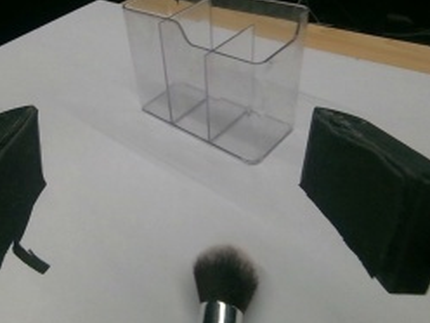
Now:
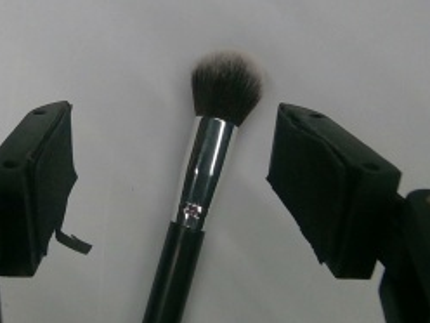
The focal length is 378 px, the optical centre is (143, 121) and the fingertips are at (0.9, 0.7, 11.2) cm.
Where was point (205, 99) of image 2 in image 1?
[207, 285]
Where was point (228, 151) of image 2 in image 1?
out of view
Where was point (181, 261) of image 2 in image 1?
out of view
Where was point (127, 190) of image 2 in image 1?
out of view
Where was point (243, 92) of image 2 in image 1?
[238, 274]
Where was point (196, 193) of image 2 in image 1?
out of view
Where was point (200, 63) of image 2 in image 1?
[198, 256]
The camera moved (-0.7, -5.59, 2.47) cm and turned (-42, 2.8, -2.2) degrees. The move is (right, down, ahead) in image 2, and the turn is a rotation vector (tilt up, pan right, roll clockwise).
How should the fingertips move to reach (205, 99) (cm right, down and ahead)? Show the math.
Same point in image 1: (207, 285)
Lens distortion: small
Corrected for the turn = (207, 285) rotated by (42, -2.8, 2.2) degrees = (185, -4)
Parallax in y = -4 - 99 = -103 px
Pixels from centre = -4 - 121 = -125 px
Depth = (focal length * move down - pixels from centre * move ahead) / parallax = (378 * (-5.59) - (-125) * 2.47) / (-103) = (-2113.02 - (-308.75)) / (-103) = -1804.27 / (-103) = 17.5 cm
Right of the camera = (x - centre x) * depth / focal length = (205 - 143) * 17.5 / 378 = 2.9 cm
Down from the camera = (y - centre y) * depth / focal length = (99 - 121) * 17.5 / 378 = -1.0 cm
Offset = (right, down, depth) - fingertips = (2.9, -1.0, 17.5) - (0.9, 0.7, 11.2) = (2.0, -1.7, 6.3) cm
Is that point where the fingertips would close? no
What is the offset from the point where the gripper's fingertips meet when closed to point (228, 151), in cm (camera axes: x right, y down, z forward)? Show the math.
Same point in image 1: out of view, so can't triangulate
Depth: about 17.3 cm
Right of the camera = (x - centre x) * depth / focal length = (228 - 143) * 17.3 / 378 = 3.9 cm
Down from the camera = (y - centre y) * depth / focal length = (151 - 121) * 17.3 / 378 = 1.4 cm
Offset = (right, down, depth) - fingertips = (3.9, 1.4, 17.3) - (0.9, 0.7, 11.2) = (3.0, 0.7, 6.1) cm
Is that point where the fingertips would close? no
